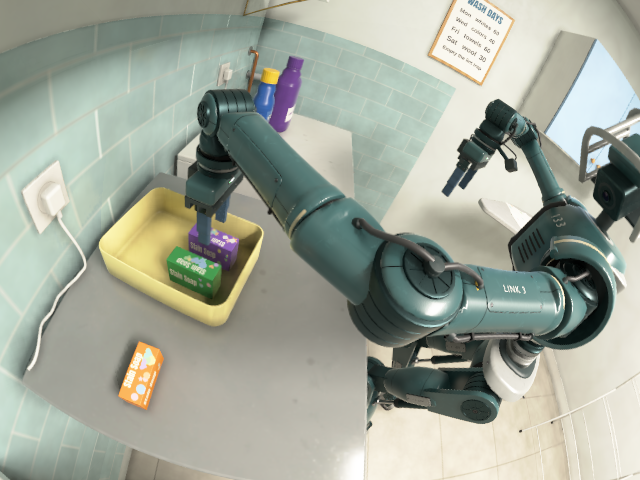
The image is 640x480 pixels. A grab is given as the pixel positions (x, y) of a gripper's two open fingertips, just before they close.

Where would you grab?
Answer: [[122, 372], [165, 387]]

